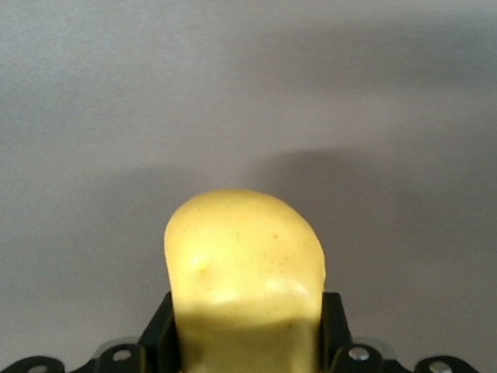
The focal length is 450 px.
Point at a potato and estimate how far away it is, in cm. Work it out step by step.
Pixel: (245, 289)
Opposite edges: (173, 313), (321, 313)
Apparent span = 321 − 173 = 148 px
Actual span ≈ 4.5 cm
Depth = focal length × actual span / apparent span = 450 × 4.5 / 148 = 13.7 cm
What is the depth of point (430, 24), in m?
0.20
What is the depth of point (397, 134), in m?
0.21
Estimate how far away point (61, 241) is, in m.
0.22
